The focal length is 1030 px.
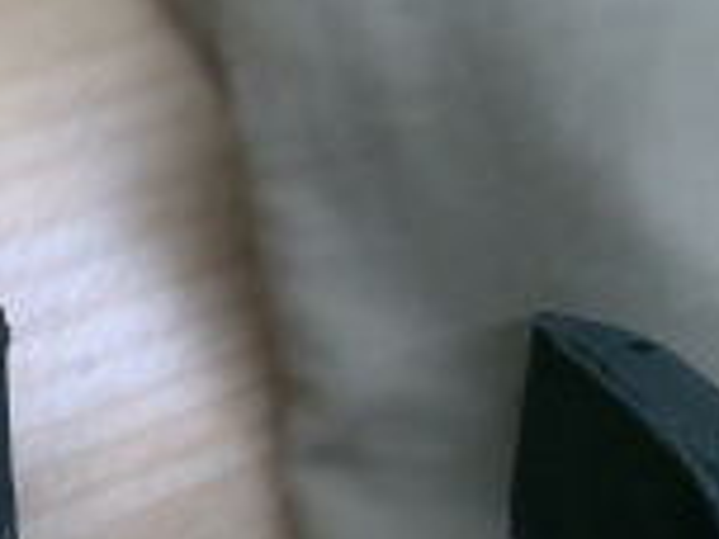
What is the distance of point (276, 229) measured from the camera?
0.368ft

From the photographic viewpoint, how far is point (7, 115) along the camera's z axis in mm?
130

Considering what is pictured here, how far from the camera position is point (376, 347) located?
107 millimetres

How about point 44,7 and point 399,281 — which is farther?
point 44,7

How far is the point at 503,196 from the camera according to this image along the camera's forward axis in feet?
0.363

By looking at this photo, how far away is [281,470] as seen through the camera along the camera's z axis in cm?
11.3

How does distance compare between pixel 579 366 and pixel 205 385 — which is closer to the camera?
pixel 579 366

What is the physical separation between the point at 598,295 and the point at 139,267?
0.054 metres

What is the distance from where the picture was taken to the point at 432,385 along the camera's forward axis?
10.6 centimetres

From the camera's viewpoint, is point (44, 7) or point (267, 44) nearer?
point (267, 44)

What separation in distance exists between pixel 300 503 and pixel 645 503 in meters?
0.036

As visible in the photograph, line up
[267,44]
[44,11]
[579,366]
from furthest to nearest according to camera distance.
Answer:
[44,11], [267,44], [579,366]

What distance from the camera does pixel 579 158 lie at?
0.110 metres

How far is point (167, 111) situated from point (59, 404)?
1.78 inches

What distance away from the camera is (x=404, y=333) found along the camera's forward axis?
108mm

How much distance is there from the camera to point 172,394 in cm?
12.0

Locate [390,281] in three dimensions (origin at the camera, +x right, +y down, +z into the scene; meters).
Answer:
(0.003, 0.001, 0.110)

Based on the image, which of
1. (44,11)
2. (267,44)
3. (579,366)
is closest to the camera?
(579,366)

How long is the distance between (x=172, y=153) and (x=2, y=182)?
0.023m

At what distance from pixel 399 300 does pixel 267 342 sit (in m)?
0.022

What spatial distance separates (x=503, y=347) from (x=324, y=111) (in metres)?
0.031

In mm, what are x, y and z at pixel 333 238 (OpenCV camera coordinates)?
(-3, -3, 111)

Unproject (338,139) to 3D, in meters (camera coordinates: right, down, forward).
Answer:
(-0.003, -0.014, 0.112)
